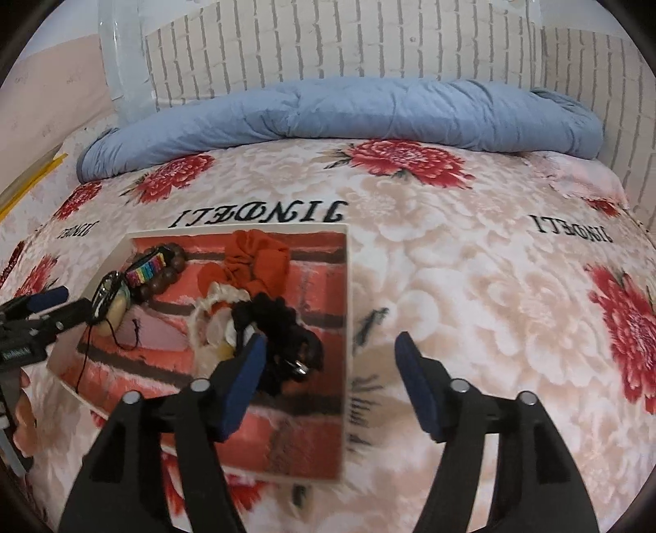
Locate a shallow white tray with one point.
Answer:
(347, 287)

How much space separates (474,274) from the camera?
23.7 cm

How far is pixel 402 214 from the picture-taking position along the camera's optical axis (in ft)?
1.041

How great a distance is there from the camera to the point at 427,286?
0.773 feet

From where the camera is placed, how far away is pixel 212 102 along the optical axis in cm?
60.3

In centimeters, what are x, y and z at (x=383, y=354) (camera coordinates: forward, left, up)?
(19.6, -4.5, -7.0)

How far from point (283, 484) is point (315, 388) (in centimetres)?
7.9

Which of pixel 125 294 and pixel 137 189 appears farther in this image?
pixel 137 189

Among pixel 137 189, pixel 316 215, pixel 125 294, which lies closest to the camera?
pixel 125 294

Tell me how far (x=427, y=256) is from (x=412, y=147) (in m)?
0.390

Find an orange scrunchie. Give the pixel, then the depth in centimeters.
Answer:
(250,263), 22.6 centimeters

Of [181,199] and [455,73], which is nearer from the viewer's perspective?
[181,199]

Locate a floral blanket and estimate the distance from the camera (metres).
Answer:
[472, 287], 0.226 metres

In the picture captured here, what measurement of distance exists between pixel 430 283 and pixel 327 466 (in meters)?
0.189

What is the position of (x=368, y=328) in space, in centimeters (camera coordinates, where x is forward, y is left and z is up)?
(21.5, -3.5, -5.2)

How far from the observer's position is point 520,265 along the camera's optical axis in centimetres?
24.3

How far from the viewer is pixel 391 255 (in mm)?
273

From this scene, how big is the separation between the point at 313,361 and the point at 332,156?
0.452 m

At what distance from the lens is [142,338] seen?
186 millimetres

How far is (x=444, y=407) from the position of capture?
6.4cm

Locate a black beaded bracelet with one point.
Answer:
(283, 328)
